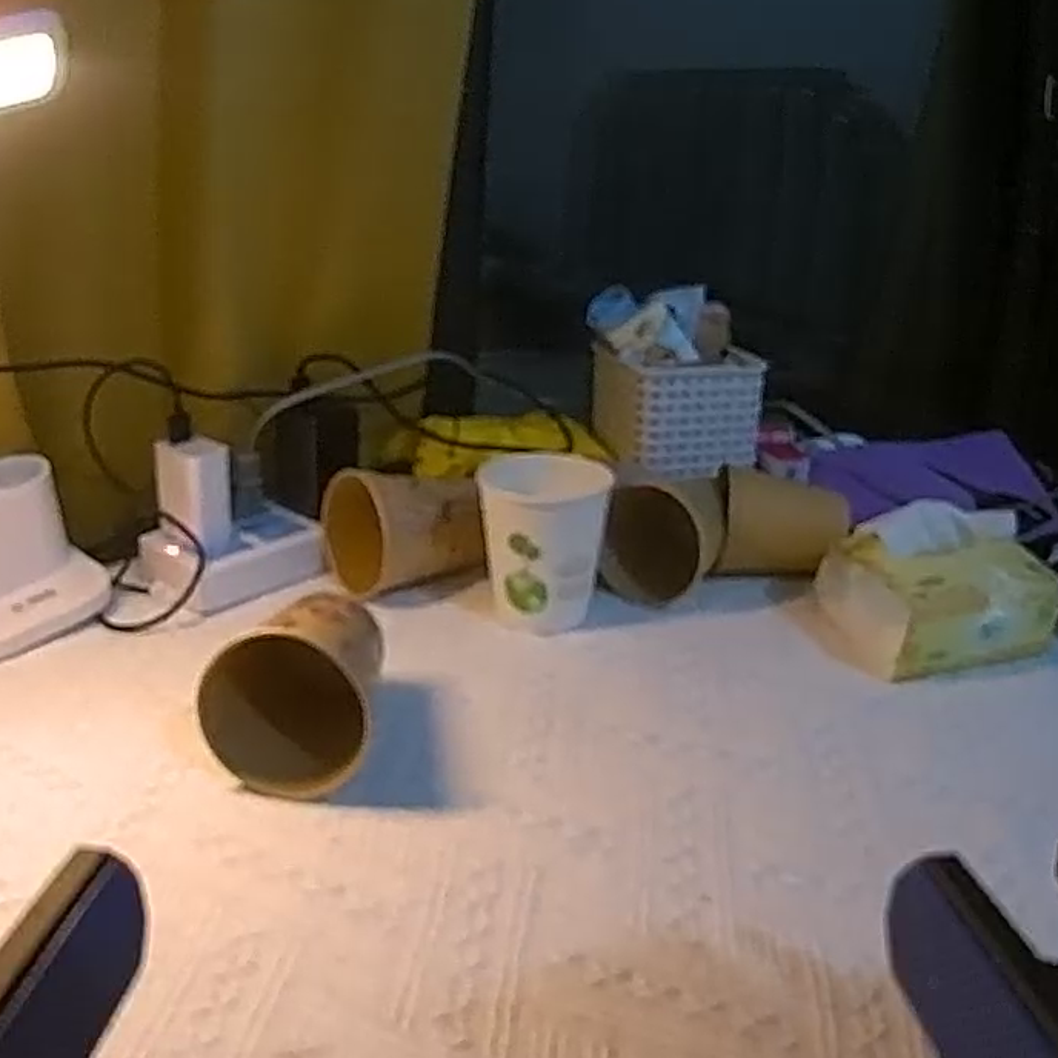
If the image is read out row by row starting from the top, is the white cup seen at 545,503 reached before the brown paper cup seen at 288,689?
Yes

If a finger tracing straight across the picture must touch the white cup seen at 545,503 before the brown paper cup seen at 288,689, does it start from the right or left?
Right

If the arm must stay on the far side of the brown paper cup seen at 288,689 from the desk lamp seen at 6,578, which side of the brown paper cup seen at 288,689 should it be on, left or right?
Right

If the white cup seen at 545,503 and the desk lamp seen at 6,578 are sorted by x with reverse=True, which ends up last, the desk lamp seen at 6,578 or the white cup seen at 545,503?
The desk lamp

